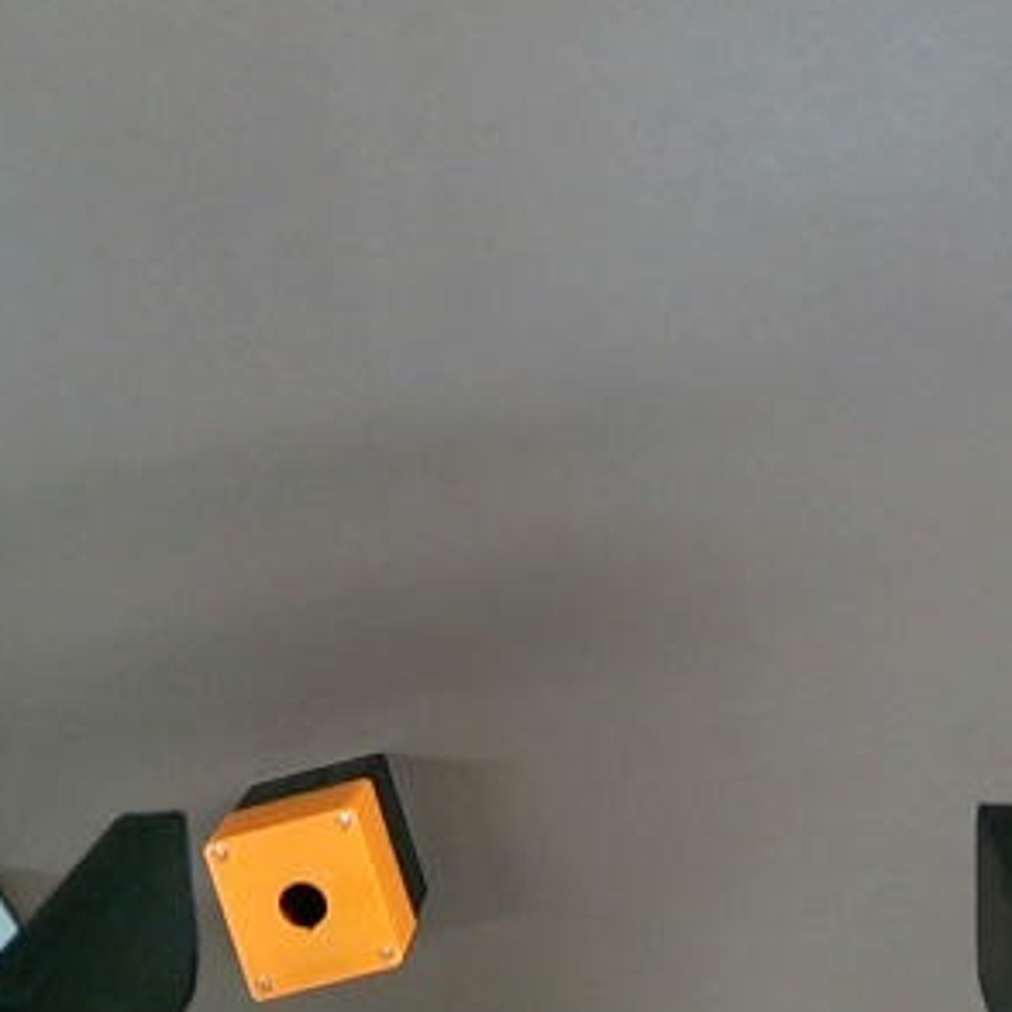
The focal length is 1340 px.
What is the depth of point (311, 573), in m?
0.640
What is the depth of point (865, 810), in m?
0.647
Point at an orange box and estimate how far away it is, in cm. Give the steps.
Position in the image: (314, 865)
Edges: (288, 780), (346, 978)
Span in the image = sqrt((346 - 288)**2 + (978 - 780)**2) = 206 px
Real span ~ 9.4 cm
Depth = focal length * real span / span in the image = 1340 * 9.4 / 206 = 61.1 cm
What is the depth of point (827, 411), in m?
0.627
